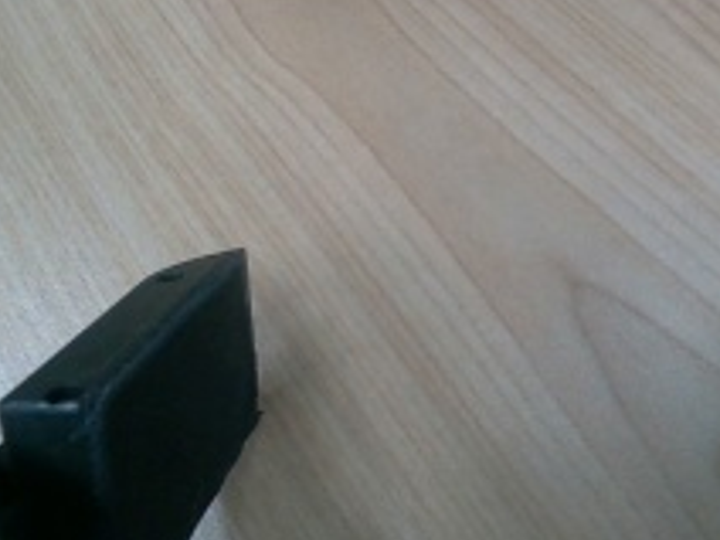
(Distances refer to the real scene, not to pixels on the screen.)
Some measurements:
direct distance point (361, 344)–point (205, 351) - 3.0 centimeters.
depth separation point (222, 378) to point (212, 49) - 5.3 centimeters.
lens-to-point (694, 507) distance - 9.0 centimeters.
point (361, 344) distance to camera - 10.7 centimeters.
point (694, 507) to point (212, 49) straight line - 10.9 centimeters.
point (205, 351) camera range - 8.1 centimeters.
estimated 3D distance, point (266, 334) to point (222, 378) - 2.5 centimeters.
